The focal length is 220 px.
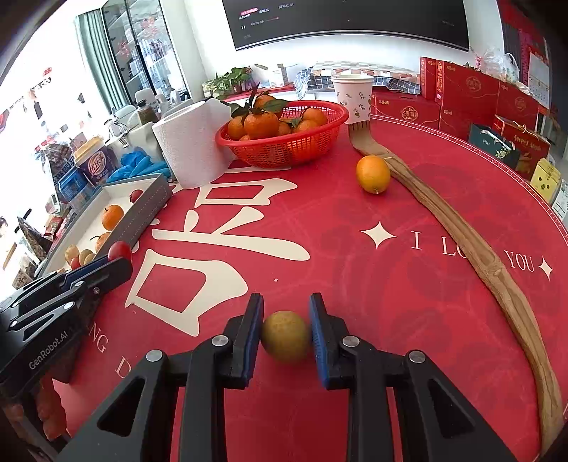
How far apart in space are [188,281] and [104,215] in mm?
188

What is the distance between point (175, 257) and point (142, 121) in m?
0.260

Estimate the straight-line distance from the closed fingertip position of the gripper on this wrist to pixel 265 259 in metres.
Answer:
0.048

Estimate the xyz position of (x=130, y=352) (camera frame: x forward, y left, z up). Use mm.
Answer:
(127, 125, -88)

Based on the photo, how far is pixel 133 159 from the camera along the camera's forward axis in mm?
295

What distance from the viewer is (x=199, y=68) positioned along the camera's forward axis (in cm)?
145.4

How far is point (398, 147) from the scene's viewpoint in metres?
0.247

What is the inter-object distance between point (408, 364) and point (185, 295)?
156mm

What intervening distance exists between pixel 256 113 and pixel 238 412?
270 mm

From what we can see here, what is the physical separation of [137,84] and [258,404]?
2.830 m

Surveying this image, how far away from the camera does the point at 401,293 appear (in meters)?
0.126

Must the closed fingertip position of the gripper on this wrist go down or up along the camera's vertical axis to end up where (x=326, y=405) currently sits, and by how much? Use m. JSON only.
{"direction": "down", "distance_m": 0.050}

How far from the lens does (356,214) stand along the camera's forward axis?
17.9 cm

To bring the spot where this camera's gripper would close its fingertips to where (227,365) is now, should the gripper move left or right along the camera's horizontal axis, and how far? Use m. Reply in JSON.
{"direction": "left", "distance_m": 0.022}

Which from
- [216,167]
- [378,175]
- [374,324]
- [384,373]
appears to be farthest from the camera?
[216,167]

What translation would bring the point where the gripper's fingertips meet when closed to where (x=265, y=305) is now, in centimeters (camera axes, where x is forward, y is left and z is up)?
(1.1, 1.5, -0.4)

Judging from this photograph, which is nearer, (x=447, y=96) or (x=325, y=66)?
(x=447, y=96)

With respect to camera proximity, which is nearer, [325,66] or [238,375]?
[238,375]

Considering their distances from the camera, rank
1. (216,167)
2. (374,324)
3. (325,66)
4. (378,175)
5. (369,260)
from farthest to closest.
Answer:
(325,66) > (216,167) > (378,175) > (369,260) > (374,324)

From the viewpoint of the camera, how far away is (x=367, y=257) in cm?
14.9

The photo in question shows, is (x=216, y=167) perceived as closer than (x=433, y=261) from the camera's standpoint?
No

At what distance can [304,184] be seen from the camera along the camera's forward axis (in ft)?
0.723

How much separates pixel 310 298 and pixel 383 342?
0.052m

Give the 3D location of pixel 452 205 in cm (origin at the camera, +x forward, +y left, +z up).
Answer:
(16.5, -16.0, 3.7)

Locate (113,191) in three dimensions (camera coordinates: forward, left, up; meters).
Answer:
(0.305, 0.322, 0.097)

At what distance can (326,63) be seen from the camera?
1198 mm

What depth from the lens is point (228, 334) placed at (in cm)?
8.5
